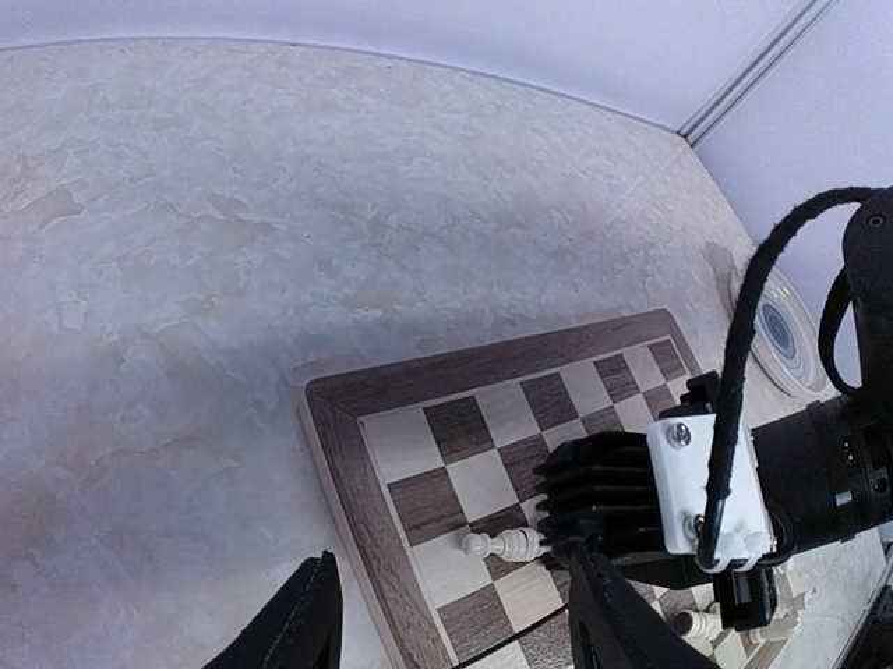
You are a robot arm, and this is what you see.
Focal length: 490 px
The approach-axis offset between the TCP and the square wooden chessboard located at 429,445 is 4.7 in.
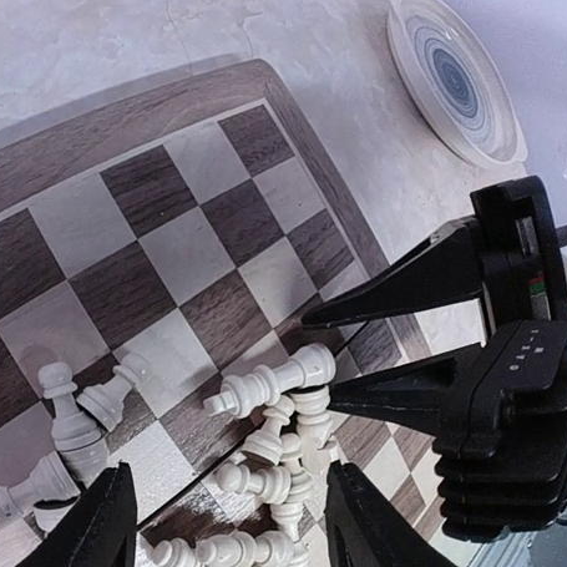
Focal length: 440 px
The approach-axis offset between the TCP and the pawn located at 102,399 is 1.5 in.
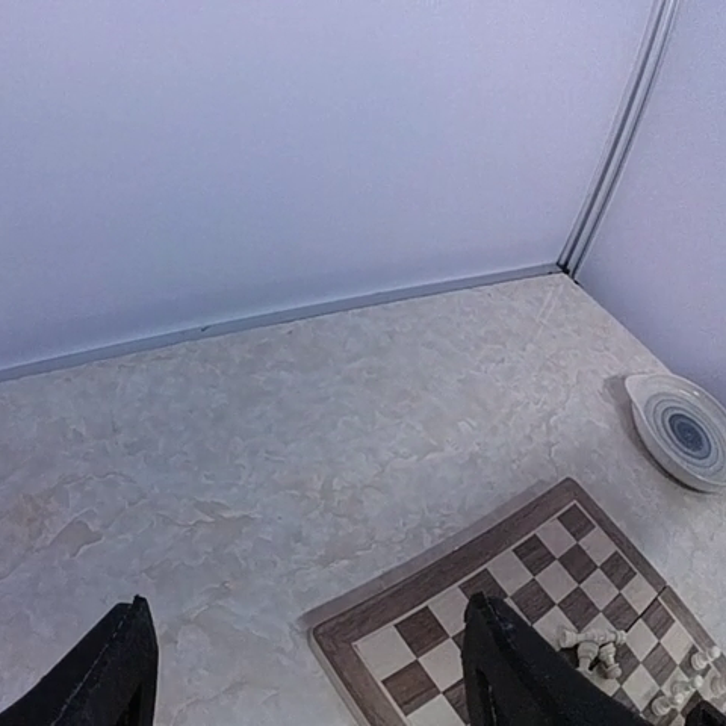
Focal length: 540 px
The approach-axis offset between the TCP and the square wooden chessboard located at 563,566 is 8.1 in.
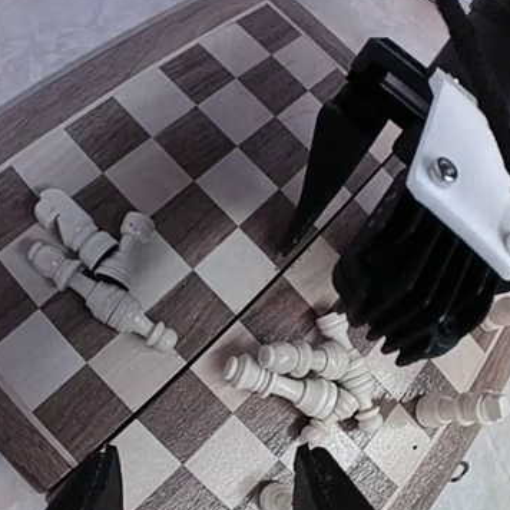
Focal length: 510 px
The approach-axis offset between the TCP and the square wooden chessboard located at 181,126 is 7.1 in.
